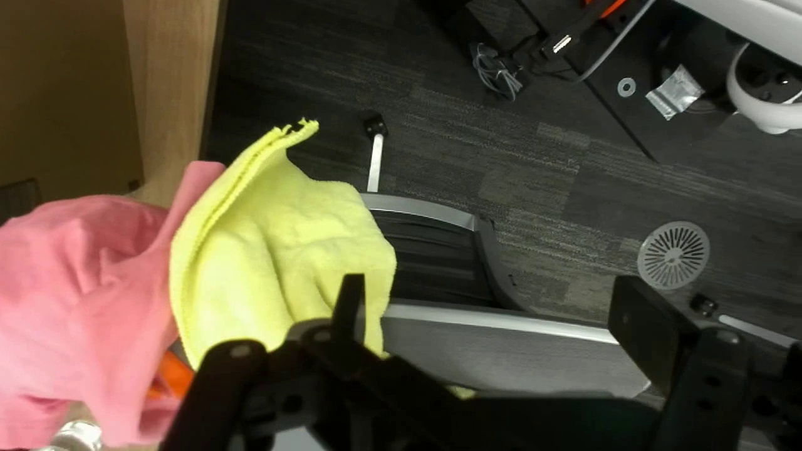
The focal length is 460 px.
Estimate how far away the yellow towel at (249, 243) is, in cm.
27.0
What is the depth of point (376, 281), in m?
0.264
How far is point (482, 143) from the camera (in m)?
1.306
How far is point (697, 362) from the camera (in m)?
0.099
